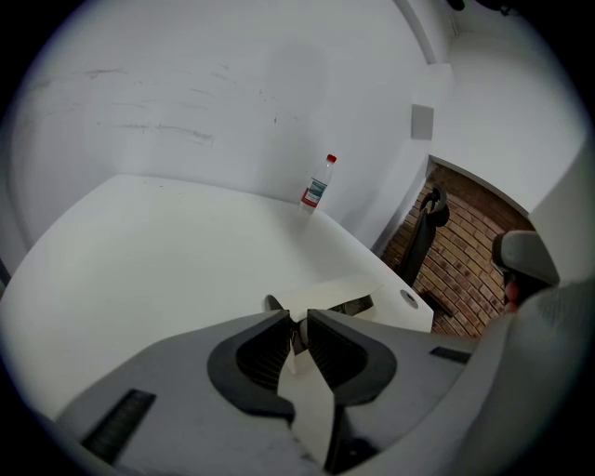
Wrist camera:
point <257, 255> depth value - 22.4 centimetres.
extra camera distance point <386, 272> compared to point <263, 224> - 6.7 centimetres.
point <225, 119> observed depth - 30.2 centimetres.
